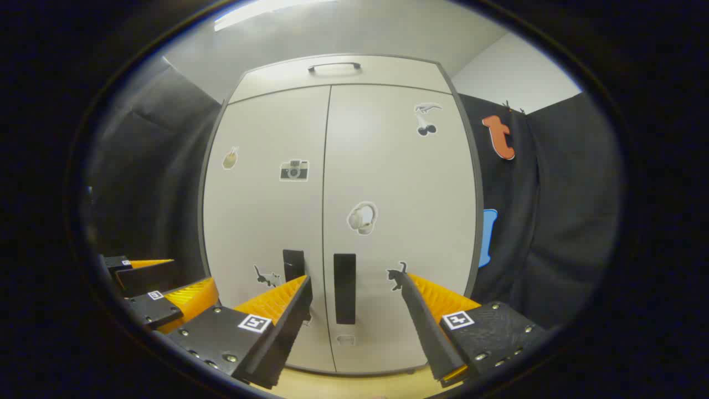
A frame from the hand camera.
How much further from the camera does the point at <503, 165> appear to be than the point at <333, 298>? Roughly 26.9 cm.
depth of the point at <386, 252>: Roughly 20.9 cm.
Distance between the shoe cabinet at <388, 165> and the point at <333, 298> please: Roughly 20.8 cm.
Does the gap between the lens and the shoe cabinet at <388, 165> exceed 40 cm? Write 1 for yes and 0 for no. 0
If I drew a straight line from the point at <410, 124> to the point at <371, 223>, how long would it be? Roughly 16.4 cm.
